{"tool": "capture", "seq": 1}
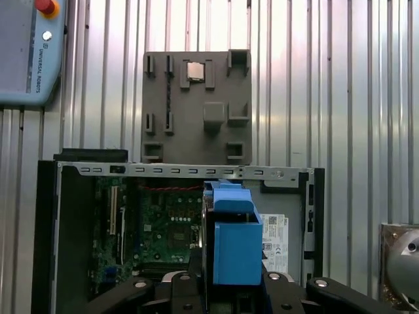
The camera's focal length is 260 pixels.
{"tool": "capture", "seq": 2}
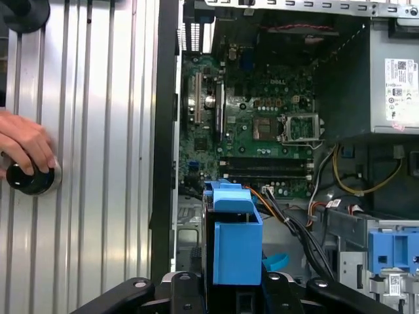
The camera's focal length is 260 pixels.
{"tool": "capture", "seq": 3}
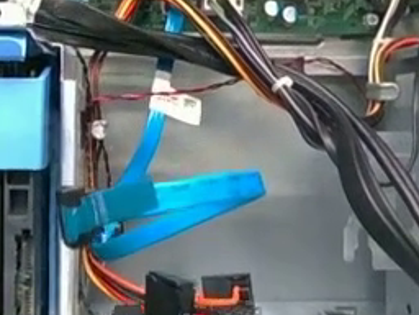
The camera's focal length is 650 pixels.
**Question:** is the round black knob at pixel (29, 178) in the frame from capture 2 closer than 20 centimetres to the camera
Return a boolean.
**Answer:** False

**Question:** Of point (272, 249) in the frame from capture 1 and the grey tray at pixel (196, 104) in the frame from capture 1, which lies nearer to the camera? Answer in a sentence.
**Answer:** Point (272, 249) in the frame from capture 1 is closer to the camera.

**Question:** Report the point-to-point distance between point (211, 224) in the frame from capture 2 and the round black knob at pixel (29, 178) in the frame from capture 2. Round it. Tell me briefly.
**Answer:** approx 39 centimetres

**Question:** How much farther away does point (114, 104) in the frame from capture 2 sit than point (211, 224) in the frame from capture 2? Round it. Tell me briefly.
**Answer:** Around 34 centimetres deeper.

